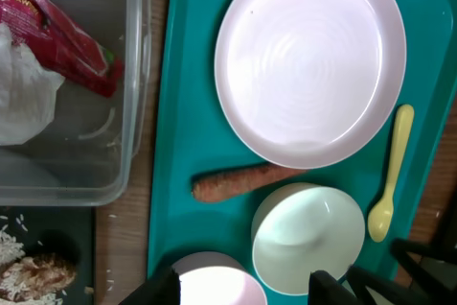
Operator: Sweeping left in the camera image, does the gripper travel away from or toward the red wrapper?
A: away from
B: toward
Robot: B
Operator: To retreat from the red wrapper, should a gripper at the image's centre head right or left in the picture?
A: right
B: left
Robot: A
